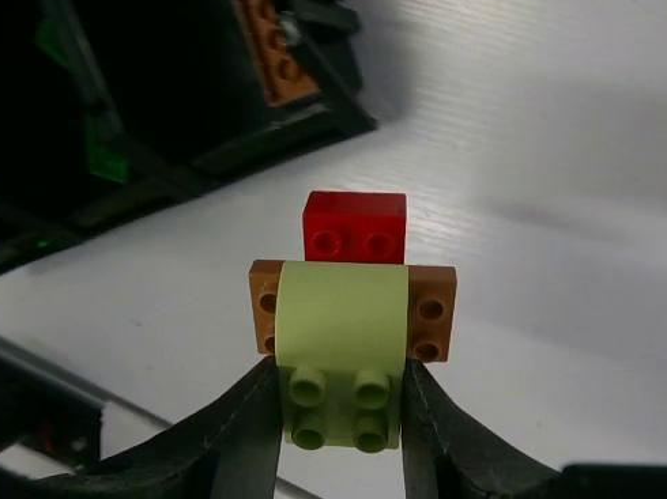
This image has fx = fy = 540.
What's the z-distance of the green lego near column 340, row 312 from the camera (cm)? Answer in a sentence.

The camera sees the green lego near column 340, row 312 at a depth of 13.8 centimeters.

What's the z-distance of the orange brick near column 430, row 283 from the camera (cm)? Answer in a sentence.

The camera sees the orange brick near column 430, row 283 at a depth of 15.8 centimeters.

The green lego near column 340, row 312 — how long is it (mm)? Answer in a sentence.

The longest measurement of the green lego near column 340, row 312 is around 51 millimeters.

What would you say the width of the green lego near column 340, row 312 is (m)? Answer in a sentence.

Side to side, the width of the green lego near column 340, row 312 is about 0.034 meters.

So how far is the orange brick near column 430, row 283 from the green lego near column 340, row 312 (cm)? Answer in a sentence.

The distance of the orange brick near column 430, row 283 from the green lego near column 340, row 312 is about 3.4 centimeters.

